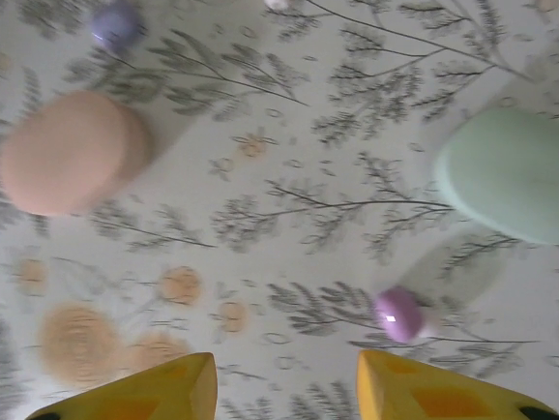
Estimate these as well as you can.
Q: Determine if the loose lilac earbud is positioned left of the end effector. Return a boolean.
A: False
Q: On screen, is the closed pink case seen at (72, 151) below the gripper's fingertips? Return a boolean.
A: False
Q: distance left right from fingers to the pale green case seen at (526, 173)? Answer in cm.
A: 8.2 to the right
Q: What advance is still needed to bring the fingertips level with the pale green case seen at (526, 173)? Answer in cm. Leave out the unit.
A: 5.3
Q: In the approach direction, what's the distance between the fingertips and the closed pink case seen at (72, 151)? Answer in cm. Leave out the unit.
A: 7.5
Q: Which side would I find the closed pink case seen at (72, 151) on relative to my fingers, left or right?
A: left
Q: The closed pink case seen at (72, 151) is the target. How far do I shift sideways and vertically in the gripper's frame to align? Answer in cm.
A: 8.2 to the left and 3.7 up
